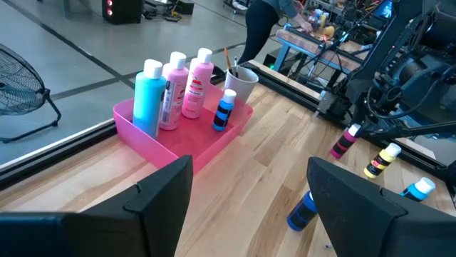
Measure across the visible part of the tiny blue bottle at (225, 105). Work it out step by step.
Actual size ≈ 10.4 cm
Endpoints: (217, 131), (231, 90)
Size in the image = √((231 - 217)² + (131 - 90)²) = 43 px
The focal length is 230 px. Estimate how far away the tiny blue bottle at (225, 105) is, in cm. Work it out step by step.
Distance = focal length · actual size / size in the image = 230 · 10.4 / 43 = 55.6 cm
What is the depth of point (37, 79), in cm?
119.3
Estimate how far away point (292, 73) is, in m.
2.707
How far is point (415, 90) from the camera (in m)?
0.391
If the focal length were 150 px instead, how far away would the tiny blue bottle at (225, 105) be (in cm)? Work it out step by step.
Distance = focal length · actual size / size in the image = 150 · 10.4 / 43 = 36.3 cm
